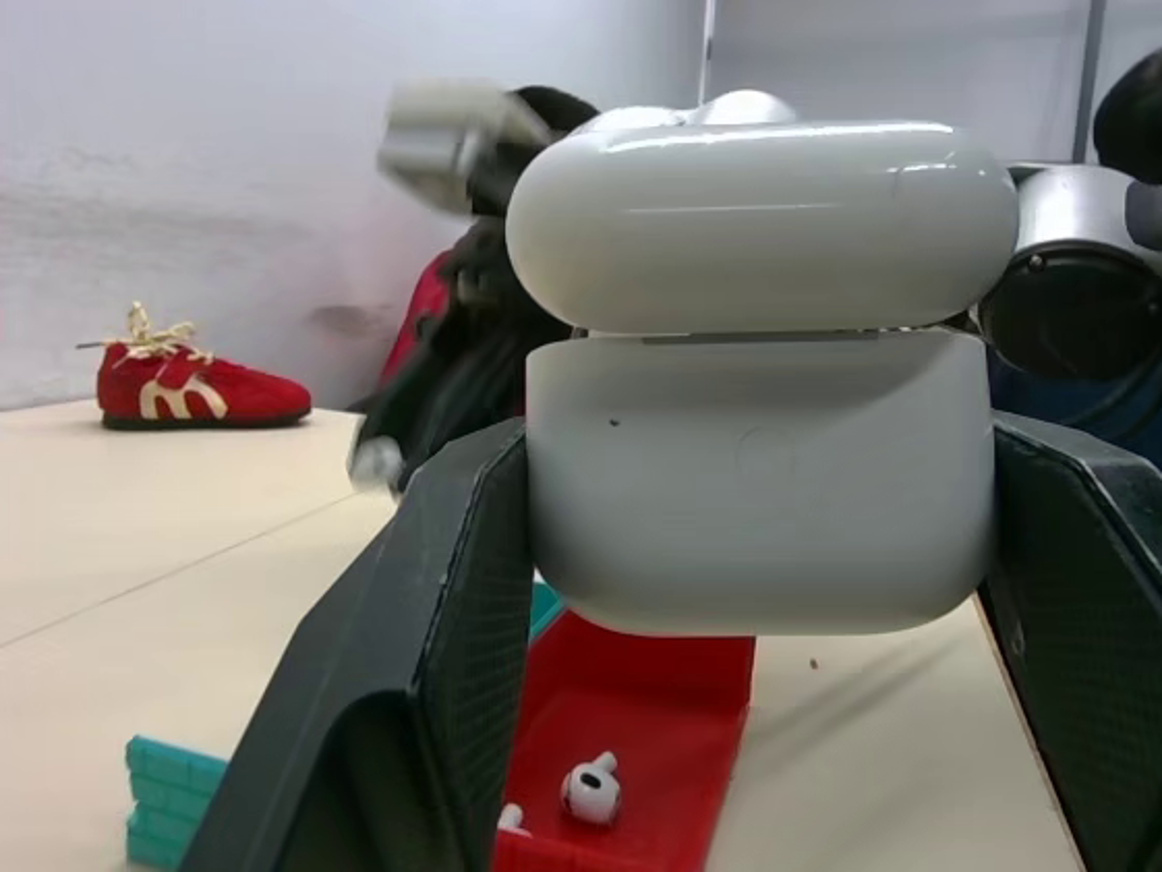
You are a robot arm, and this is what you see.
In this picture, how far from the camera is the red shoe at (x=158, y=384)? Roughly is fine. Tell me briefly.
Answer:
Somewhere near 71 centimetres.
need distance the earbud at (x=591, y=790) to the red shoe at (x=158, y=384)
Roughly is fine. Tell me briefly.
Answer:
About 64 centimetres.
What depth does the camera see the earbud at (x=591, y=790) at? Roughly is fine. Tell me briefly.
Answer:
Roughly 24 centimetres from the viewpoint.
